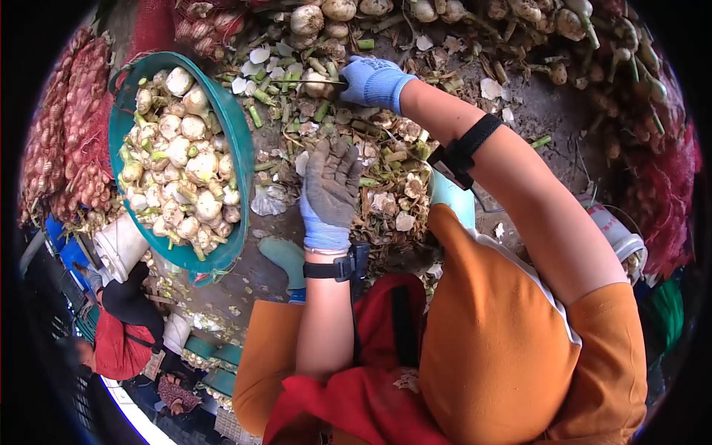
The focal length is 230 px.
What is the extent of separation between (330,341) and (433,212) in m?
0.24

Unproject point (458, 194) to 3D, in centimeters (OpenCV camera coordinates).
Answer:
(18.7, -5.8, 41.4)

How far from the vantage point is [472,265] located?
192mm

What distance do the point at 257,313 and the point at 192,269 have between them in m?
0.21

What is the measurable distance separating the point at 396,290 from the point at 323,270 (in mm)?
141

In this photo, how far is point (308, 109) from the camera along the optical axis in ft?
1.20

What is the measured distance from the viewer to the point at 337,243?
31.7cm

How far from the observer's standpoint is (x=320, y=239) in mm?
309

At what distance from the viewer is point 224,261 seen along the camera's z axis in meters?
0.43

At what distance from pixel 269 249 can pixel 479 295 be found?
0.54m

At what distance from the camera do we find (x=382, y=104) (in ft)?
0.89

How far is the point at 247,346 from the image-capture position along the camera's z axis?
0.40 metres

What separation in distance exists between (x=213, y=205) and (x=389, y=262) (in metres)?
0.37

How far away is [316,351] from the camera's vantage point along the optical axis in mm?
278

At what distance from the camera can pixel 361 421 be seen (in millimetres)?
146

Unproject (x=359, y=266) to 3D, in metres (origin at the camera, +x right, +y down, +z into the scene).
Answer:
(-0.006, 0.066, 0.360)

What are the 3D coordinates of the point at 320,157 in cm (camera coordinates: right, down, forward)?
(-5.8, -9.4, 30.3)

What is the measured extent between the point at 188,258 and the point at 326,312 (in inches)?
17.37
